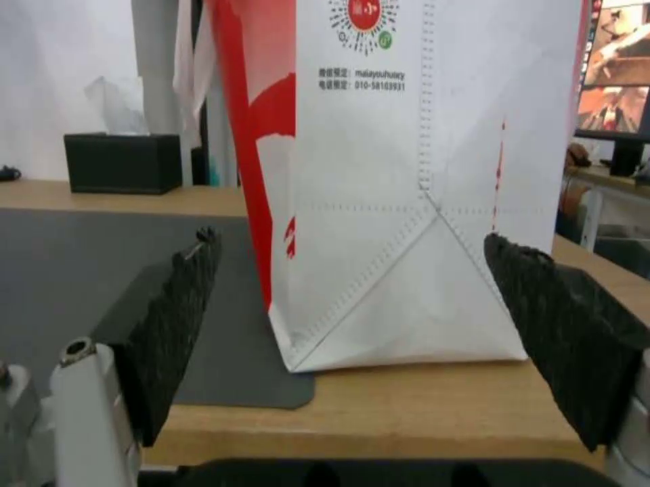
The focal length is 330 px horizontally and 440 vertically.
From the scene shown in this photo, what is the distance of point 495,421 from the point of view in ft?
0.67

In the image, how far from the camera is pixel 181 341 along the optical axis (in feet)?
0.34

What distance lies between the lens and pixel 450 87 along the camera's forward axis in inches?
8.36

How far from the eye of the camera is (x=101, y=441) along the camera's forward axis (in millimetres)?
61

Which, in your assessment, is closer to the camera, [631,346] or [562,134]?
[631,346]

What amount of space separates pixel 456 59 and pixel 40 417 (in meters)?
0.23

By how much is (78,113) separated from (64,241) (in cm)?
48.2

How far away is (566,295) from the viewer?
0.09 m

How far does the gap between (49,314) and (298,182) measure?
0.898 ft

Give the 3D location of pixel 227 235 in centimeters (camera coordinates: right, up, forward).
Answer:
(-14.9, 1.1, 50.8)

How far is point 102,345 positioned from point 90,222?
0.57 m

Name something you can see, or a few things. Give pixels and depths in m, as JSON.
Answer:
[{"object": "table", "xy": [420, 406], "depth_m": 0.216}, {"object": "dark grey mat", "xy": [88, 270], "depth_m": 0.391}]

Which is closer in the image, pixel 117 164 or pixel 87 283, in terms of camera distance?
pixel 87 283

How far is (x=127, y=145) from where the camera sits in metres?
0.70

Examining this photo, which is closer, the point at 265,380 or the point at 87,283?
the point at 265,380

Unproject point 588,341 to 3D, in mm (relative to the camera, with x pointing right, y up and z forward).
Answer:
(65, -18, 80)

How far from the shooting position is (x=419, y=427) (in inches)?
7.91

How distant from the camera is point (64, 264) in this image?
40.1 centimetres
